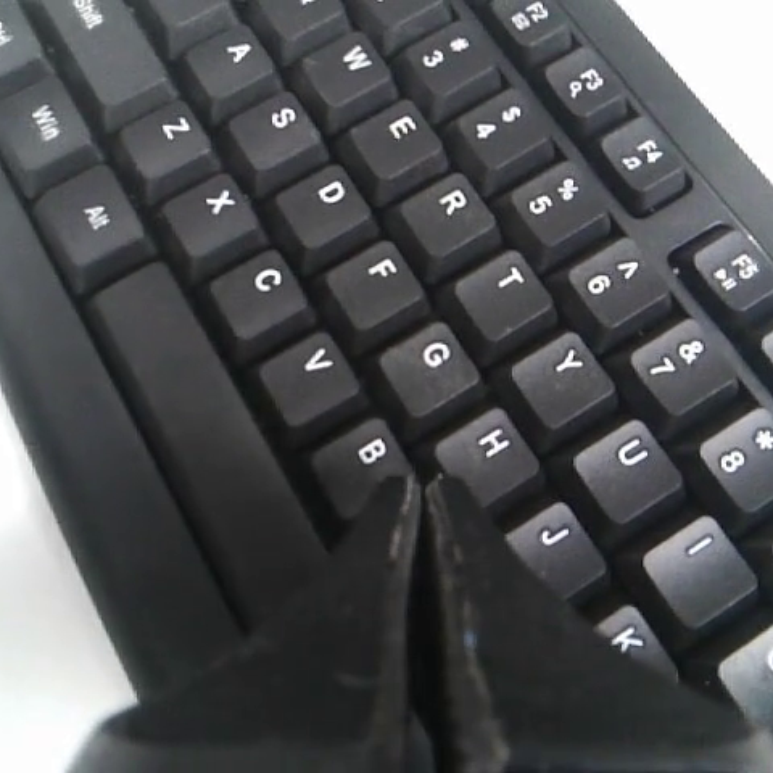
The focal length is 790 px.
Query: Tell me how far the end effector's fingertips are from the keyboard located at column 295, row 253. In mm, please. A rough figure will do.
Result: About 64 millimetres.
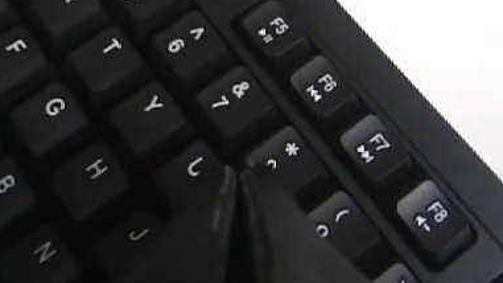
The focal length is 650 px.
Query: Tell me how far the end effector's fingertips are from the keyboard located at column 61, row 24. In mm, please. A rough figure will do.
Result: About 74 millimetres.
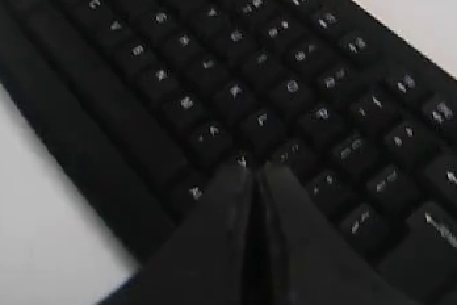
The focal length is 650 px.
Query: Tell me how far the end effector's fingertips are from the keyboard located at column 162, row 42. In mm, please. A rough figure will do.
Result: About 177 millimetres.
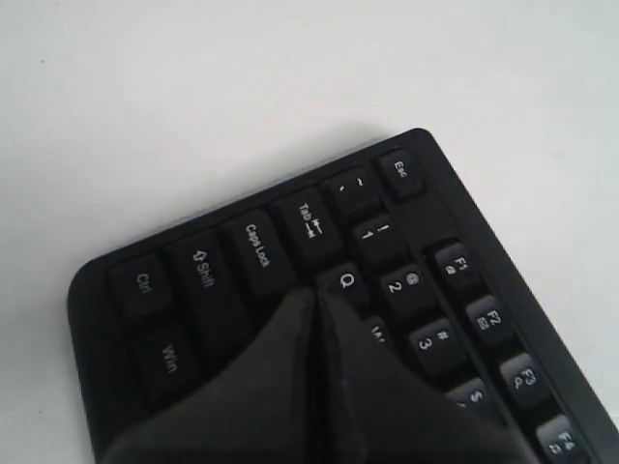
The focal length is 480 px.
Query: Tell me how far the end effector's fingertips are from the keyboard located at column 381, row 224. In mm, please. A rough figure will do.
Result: About 55 millimetres.
